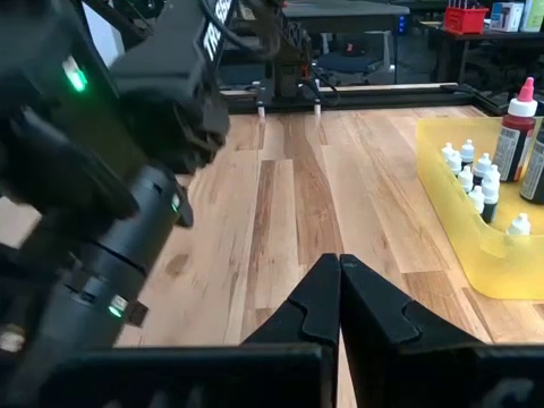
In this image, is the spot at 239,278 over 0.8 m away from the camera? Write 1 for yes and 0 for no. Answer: 0
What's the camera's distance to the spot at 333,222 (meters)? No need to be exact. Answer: Its depth is about 0.39 m.
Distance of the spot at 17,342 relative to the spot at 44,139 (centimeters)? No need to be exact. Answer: Looks like 7 cm.
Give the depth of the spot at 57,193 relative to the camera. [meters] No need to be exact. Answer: I'd say 0.15 m.
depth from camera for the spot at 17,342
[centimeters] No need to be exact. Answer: Roughly 14 cm.
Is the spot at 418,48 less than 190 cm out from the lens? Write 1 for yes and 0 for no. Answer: 0
